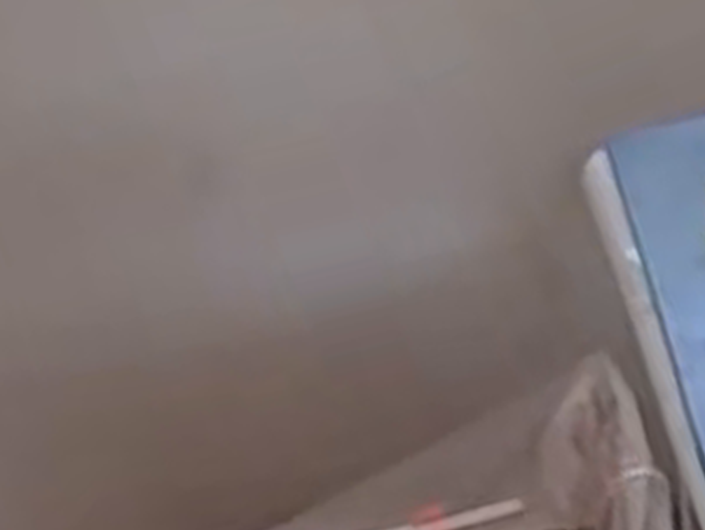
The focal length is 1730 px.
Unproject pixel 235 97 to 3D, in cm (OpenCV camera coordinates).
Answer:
(-8.2, -11.9, 124.9)

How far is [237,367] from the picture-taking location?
1347 millimetres

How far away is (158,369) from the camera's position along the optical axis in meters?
1.372

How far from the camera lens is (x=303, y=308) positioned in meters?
1.309

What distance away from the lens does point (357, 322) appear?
4.261 feet

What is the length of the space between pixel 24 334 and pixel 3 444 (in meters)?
0.094

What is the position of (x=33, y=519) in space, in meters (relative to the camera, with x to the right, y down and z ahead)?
(-0.249, 0.201, 1.428)

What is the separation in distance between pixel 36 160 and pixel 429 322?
0.321 meters

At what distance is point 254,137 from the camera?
4.122 feet

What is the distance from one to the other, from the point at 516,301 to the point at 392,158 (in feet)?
0.441

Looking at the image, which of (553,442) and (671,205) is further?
(553,442)

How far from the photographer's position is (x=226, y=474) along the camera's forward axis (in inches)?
54.22

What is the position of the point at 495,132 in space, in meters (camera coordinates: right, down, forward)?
(0.096, -0.089, 1.165)

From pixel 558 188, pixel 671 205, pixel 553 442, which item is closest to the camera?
pixel 671 205

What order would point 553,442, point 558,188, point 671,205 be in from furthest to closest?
1. point 558,188
2. point 553,442
3. point 671,205

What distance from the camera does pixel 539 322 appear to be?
48.25 inches

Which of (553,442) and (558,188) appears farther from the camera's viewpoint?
(558,188)

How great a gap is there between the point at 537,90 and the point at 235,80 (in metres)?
0.230

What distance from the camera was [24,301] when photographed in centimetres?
139.3

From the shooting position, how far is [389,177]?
1.224m

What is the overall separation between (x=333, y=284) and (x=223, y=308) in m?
0.094

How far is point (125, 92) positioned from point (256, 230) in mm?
136
